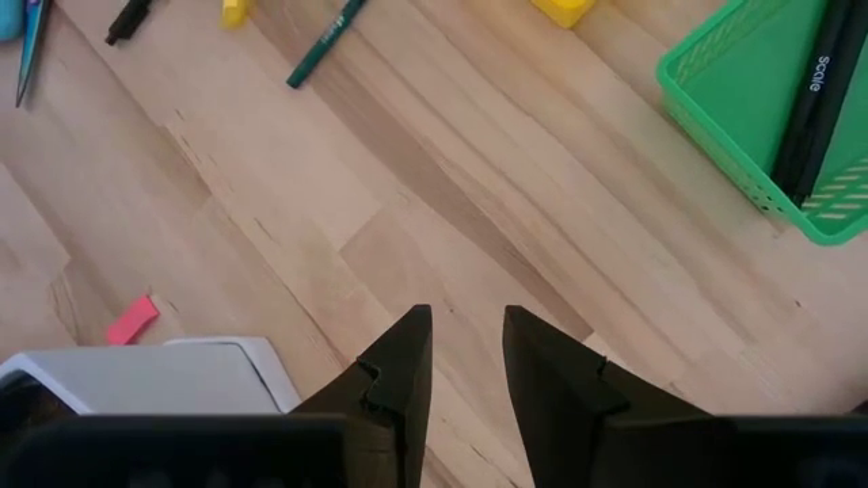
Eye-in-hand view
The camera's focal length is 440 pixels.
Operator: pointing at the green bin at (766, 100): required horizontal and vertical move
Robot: 7.0 inches to the right, 1.8 inches up.
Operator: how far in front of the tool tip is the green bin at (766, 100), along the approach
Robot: Around 6.3 inches.
